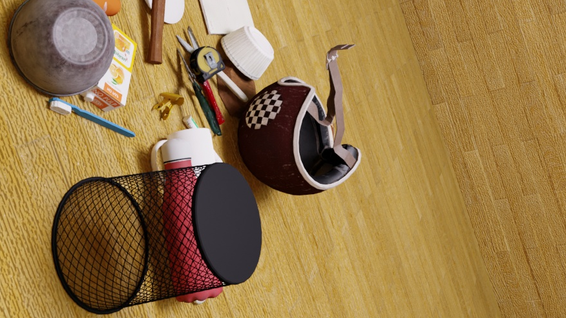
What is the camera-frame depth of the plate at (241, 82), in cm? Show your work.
Edge pixels: (226, 59), (236, 117)
Actual span across the view ~ 12.2 cm
Span in the image = sqrt((236 - 226)**2 + (117 - 59)**2) = 59 px
Focal length ~ 590 px
Depth = focal length * actual span / span in the image = 590 * 12.2 / 59 = 122.0 cm
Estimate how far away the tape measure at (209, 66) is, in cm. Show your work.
Edge pixels: (197, 47), (214, 76)
Actual span across the view ~ 6.1 cm
Span in the image = sqrt((214 - 197)**2 + (76 - 47)**2) = 34 px
Depth = focal length * actual span / span in the image = 590 * 6.1 / 34 = 105.9 cm
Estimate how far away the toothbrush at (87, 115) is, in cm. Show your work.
Edge pixels: (48, 100), (132, 137)
Actual span across the view ~ 13.1 cm
Span in the image = sqrt((132 - 48)**2 + (137 - 100)**2) = 92 px
Depth = focal length * actual span / span in the image = 590 * 13.1 / 92 = 84.0 cm
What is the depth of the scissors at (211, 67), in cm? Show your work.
Edge pixels: (189, 27), (238, 99)
Actual span across the view ~ 16.7 cm
Span in the image = sqrt((238 - 189)**2 + (99 - 27)**2) = 87 px
Depth = focal length * actual span / span in the image = 590 * 16.7 / 87 = 113.3 cm
